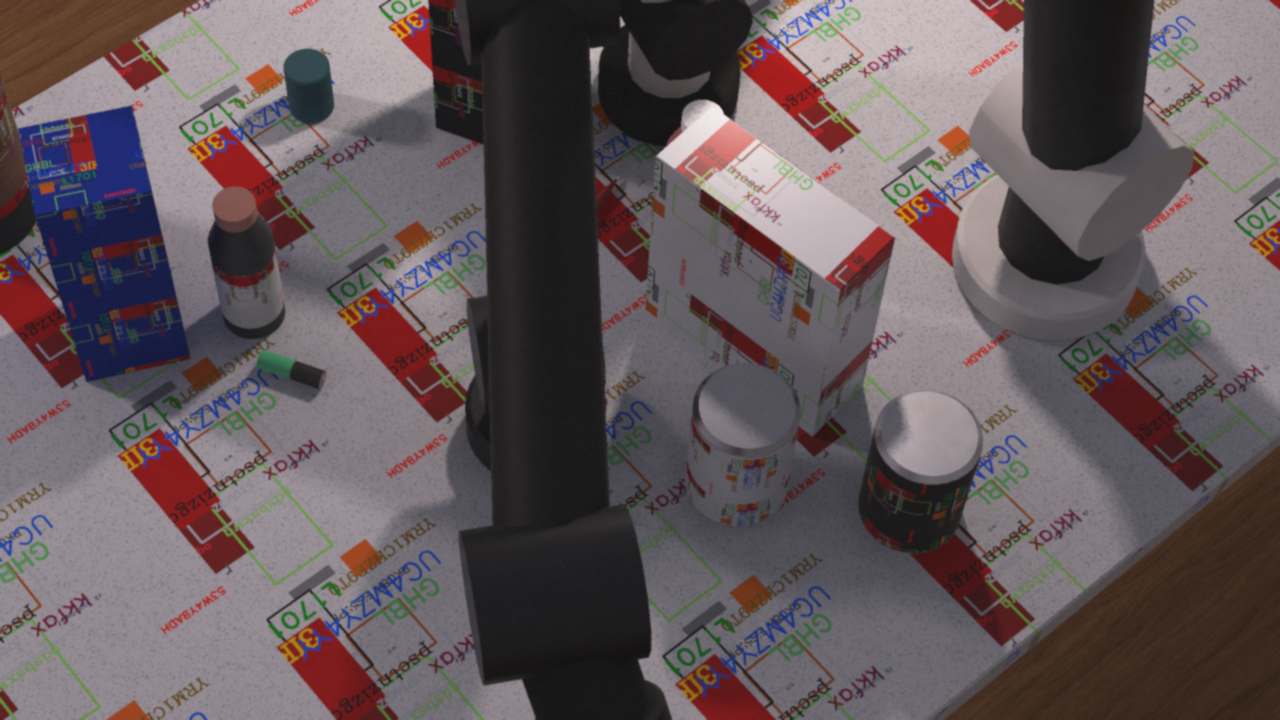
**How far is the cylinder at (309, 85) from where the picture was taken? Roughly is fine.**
187 cm.

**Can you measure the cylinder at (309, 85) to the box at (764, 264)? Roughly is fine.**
42 cm.

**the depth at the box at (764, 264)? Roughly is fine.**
166 cm.

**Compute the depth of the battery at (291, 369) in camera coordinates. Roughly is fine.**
177 cm.

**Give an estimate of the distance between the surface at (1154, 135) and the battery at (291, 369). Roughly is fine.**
64 cm.

